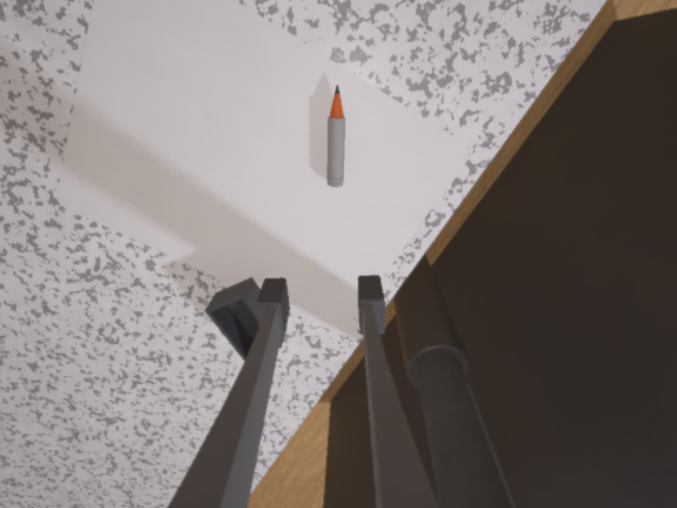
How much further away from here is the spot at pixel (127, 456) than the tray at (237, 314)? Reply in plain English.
My estimate is 15.6 cm.
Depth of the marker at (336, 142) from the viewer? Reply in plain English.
That's 36.9 cm.
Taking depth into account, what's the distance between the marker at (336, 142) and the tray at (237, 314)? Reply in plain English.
That's roughly 27.2 cm.
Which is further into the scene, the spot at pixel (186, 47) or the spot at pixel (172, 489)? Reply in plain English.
The spot at pixel (172, 489) is the farther one.
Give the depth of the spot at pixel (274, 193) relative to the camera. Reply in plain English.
41.6 cm.
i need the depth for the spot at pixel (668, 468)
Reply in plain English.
Around 41.3 cm.
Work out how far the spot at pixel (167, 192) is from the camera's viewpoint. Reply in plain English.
42.0 cm, roughly.
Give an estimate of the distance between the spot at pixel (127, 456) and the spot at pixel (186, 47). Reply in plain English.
roughly 68.6 cm
